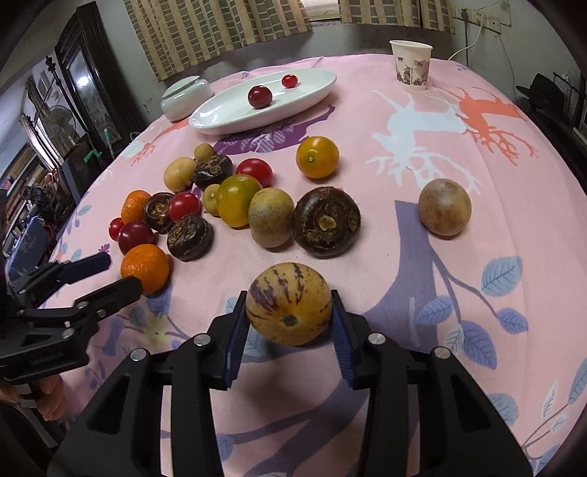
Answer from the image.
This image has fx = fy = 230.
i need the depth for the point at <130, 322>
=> roughly 14.7 centimeters
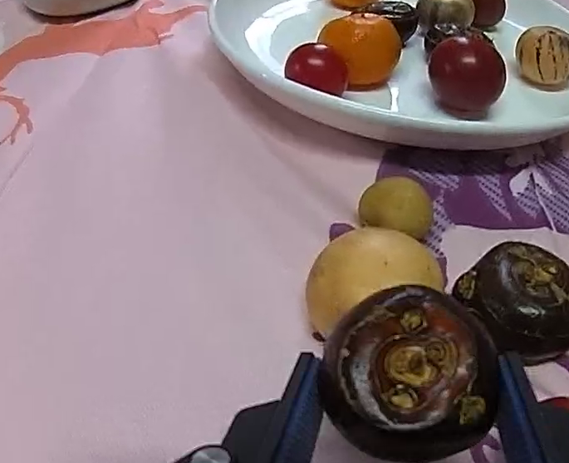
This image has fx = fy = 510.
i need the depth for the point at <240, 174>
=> roughly 22.6 centimeters
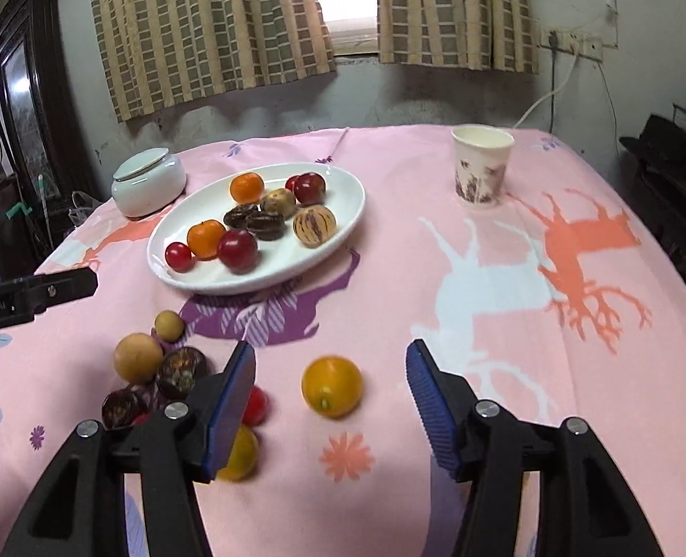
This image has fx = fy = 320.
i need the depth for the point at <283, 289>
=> roughly 28.9 centimeters
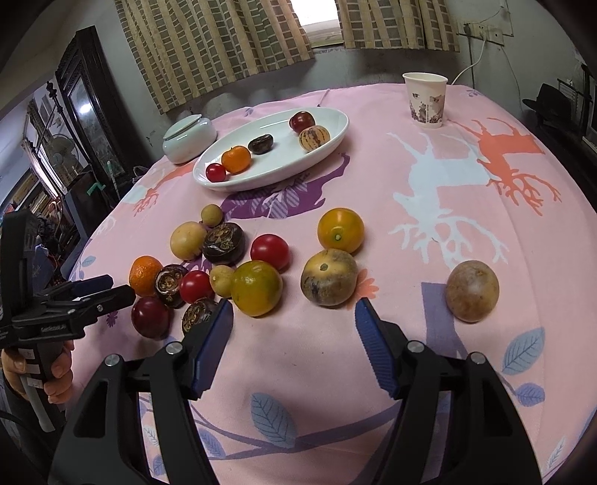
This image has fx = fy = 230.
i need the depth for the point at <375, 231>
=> roughly 19.2 centimeters
